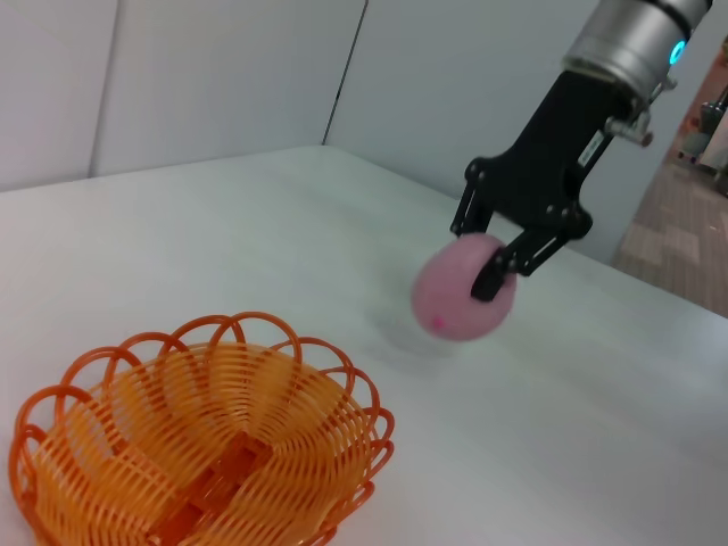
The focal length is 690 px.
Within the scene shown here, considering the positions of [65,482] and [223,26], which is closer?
[65,482]

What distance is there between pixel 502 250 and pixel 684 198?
14.915 ft

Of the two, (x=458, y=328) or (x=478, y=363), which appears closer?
(x=458, y=328)

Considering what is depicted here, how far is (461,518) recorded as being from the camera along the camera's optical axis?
0.323 m

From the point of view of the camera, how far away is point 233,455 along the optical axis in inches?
11.69

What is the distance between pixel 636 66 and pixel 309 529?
0.286 metres

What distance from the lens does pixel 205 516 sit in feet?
0.868

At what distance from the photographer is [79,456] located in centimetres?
24.9

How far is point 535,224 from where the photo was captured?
0.384m

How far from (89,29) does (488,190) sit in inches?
11.90

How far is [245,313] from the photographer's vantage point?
0.333m

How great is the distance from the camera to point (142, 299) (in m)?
0.408

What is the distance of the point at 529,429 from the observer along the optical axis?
1.357ft

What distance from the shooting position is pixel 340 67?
859 mm

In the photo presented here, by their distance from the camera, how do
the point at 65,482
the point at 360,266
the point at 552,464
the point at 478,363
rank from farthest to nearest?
the point at 360,266 → the point at 478,363 → the point at 552,464 → the point at 65,482

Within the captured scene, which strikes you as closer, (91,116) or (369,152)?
(91,116)

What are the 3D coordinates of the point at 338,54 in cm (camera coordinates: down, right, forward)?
(-26.8, -2.2, 83.9)

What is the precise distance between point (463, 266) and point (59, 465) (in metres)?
0.240

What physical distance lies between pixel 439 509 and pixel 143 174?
0.399m

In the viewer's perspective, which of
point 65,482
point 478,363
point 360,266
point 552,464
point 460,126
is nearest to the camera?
point 65,482

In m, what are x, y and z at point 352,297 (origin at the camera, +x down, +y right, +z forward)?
(0.015, -0.003, 0.501)

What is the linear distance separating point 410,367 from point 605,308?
29.8cm

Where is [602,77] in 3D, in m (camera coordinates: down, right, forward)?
(-0.106, 0.131, 0.373)
